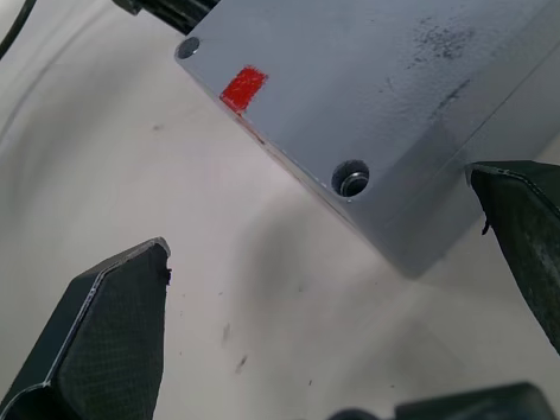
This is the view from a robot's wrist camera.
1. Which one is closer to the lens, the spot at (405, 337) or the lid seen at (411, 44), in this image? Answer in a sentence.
In the comparison between the spot at (405, 337) and the lid seen at (411, 44), the closer to the camera is the lid seen at (411, 44).
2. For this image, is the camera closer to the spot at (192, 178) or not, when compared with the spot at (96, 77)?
Yes.
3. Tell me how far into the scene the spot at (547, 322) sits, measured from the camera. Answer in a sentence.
In this image, the depth of the spot at (547, 322) is roughly 8.1 centimeters.
